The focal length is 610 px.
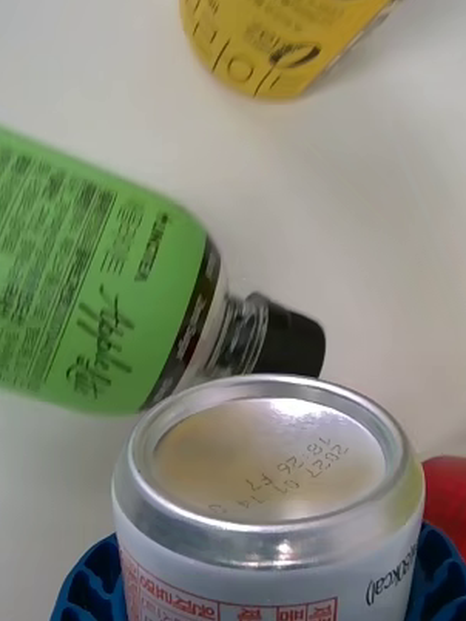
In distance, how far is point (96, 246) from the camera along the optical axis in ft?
0.454

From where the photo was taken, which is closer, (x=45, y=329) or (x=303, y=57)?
(x=45, y=329)

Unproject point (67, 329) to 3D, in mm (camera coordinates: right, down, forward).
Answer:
(-37, 4, 138)

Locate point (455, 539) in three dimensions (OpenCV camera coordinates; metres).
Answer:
(0.070, 0.072, 0.183)

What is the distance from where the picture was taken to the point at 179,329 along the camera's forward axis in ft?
0.480

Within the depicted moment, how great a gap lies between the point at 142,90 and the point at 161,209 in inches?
3.11

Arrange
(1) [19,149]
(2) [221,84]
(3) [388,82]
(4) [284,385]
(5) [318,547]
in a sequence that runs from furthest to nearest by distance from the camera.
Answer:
(3) [388,82] > (2) [221,84] > (1) [19,149] > (4) [284,385] > (5) [318,547]

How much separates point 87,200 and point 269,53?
0.086 meters

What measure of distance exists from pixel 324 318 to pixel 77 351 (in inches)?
4.35

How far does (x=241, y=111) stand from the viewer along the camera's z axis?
22.3 cm

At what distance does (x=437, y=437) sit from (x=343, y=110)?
135 millimetres

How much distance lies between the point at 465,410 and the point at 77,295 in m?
0.172

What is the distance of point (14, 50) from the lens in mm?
200

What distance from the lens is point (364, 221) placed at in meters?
0.235

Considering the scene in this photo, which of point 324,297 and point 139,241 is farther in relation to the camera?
point 324,297

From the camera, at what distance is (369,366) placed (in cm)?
22.9

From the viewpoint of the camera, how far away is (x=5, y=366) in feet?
0.465

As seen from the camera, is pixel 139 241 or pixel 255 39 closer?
pixel 139 241

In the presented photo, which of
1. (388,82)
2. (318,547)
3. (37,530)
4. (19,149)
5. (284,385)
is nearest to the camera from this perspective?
(318,547)

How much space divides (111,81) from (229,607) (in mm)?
177

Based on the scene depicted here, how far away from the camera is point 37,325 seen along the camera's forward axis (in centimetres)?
13.6

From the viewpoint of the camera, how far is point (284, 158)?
0.744ft

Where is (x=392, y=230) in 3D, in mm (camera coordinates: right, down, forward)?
(64, -31, 239)
